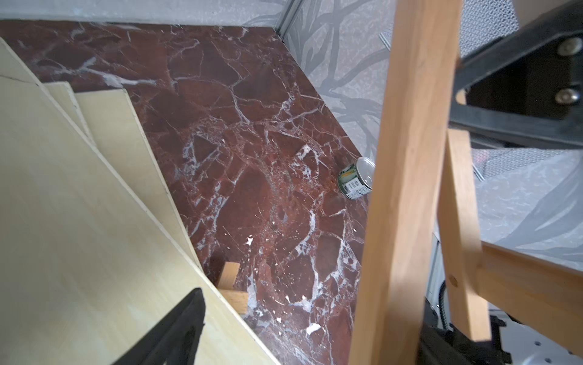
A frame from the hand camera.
Question: Compared with the jaws, is the tin can on the left or the right?
Answer: Right

Question: I want to know how far the tin can is from the camera. (Unit: meters)
Answer: 0.437 m

